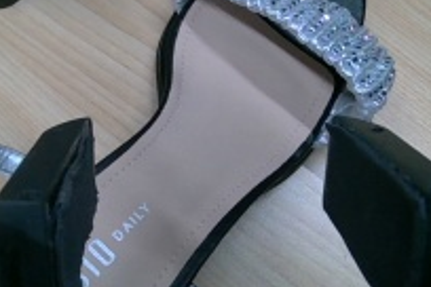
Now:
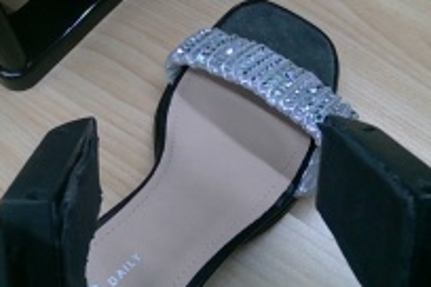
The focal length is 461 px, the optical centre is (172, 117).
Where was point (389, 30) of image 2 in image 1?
out of view
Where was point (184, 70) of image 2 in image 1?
out of view
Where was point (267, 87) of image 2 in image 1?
[299, 21]
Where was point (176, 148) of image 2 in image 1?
[184, 87]
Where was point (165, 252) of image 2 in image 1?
[177, 203]
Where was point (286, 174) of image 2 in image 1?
[306, 122]
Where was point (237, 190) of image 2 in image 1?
[253, 138]
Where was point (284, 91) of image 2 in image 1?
[318, 27]
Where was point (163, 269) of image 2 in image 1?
[175, 223]
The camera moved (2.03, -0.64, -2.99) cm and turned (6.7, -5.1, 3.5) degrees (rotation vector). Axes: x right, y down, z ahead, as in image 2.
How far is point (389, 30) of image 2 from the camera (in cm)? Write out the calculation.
Same point in image 1: out of view, so can't triangulate
Depth by eye: about 27.2 cm
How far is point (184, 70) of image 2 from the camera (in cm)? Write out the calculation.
Same point in image 1: out of view, so can't triangulate
Depth by eye: about 24.5 cm
